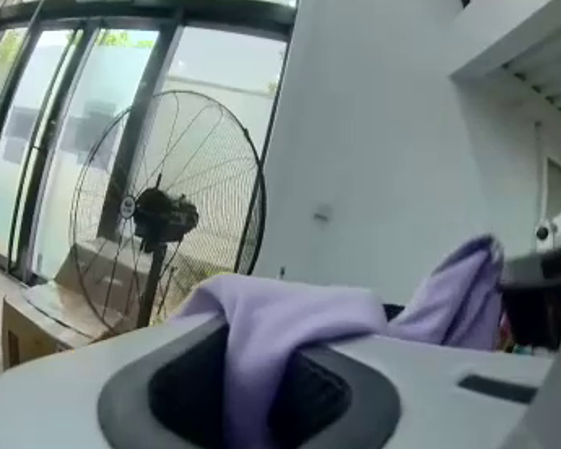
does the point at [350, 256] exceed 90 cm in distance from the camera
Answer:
yes
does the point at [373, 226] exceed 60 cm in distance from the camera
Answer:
yes
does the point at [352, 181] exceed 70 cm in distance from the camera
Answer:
yes
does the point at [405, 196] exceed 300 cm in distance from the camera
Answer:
no
